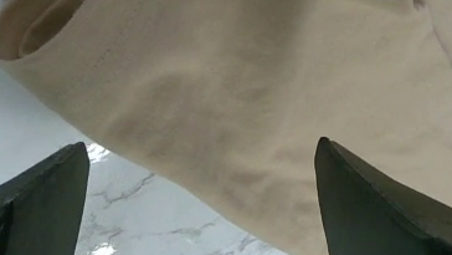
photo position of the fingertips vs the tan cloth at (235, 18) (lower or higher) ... lower
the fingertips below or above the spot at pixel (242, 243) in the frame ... above
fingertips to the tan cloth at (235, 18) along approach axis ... 38 mm
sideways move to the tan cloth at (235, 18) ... 12 mm to the right
